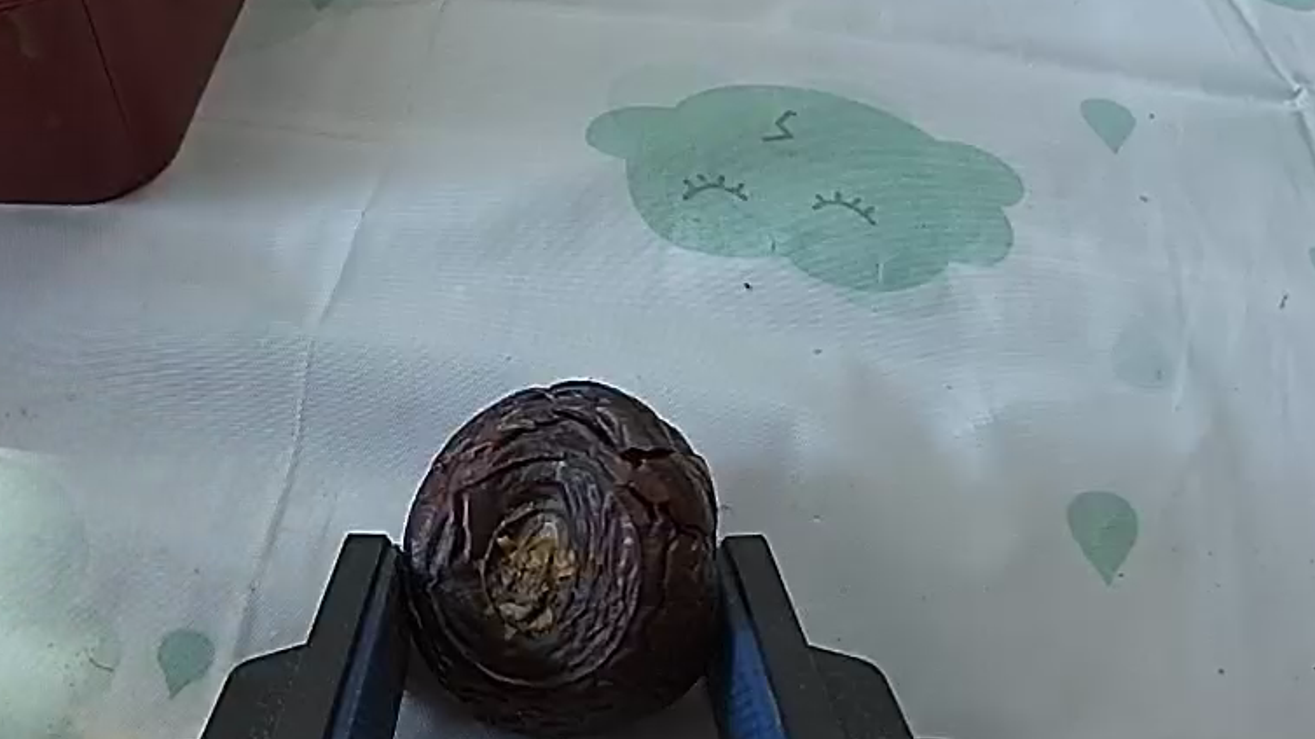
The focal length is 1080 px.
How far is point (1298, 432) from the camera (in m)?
0.141
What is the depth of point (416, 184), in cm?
17.3
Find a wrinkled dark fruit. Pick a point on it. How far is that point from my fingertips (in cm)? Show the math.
Where the fingertips would meet: at (563, 593), depth: about 12.9 cm
Wrinkled dark fruit: at (561, 526), depth: about 10.7 cm
Ahead = object depth - fingertip depth = 10.7 - 12.9 = -2.2 cm
Right of the fingertips: about 0.0 cm
Down from the fingertips: about -1.3 cm
Straight-line distance = sqrt(ahead^2 + right^2 + down^2) = sqrt((-2.2)^2 + 0.0^2 + (-1.3)^2) = 2.6 cm
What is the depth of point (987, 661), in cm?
12.1
